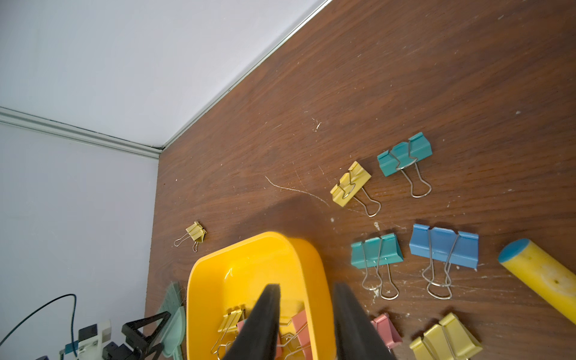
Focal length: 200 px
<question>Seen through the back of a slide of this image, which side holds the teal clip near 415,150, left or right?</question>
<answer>left</answer>
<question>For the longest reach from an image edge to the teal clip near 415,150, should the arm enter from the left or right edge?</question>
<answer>left</answer>
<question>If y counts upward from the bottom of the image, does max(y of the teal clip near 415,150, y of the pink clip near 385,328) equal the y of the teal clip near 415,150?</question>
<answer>yes</answer>
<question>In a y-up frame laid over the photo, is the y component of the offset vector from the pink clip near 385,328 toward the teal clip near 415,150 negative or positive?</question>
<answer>positive</answer>
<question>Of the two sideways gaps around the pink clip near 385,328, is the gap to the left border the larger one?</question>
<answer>yes</answer>
